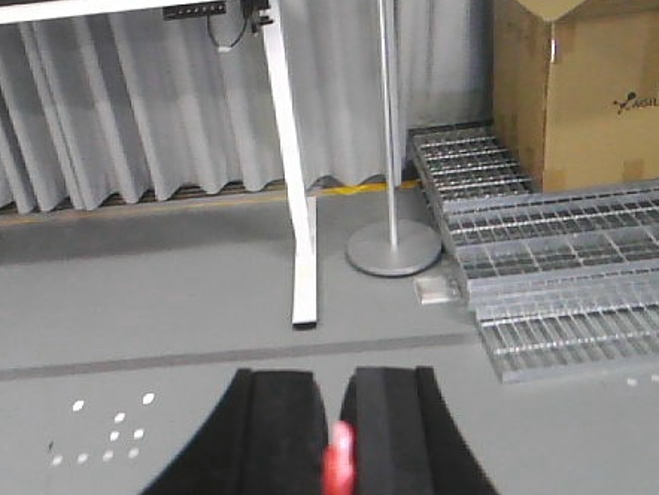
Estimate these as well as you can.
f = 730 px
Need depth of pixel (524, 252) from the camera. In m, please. About 1.78 m
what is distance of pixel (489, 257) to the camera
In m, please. About 1.78 m
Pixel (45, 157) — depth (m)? About 2.33 m
